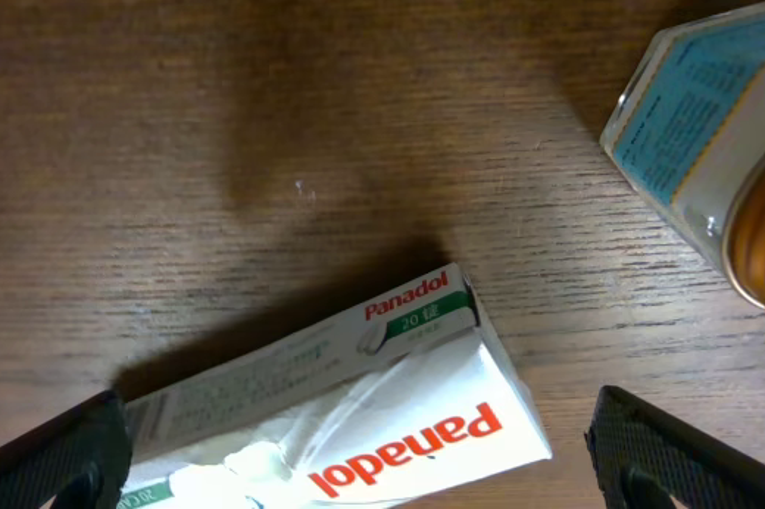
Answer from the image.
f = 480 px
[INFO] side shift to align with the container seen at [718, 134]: 54 mm to the right
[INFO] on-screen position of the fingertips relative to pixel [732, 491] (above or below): above
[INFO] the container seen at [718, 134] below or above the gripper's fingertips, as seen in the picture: above
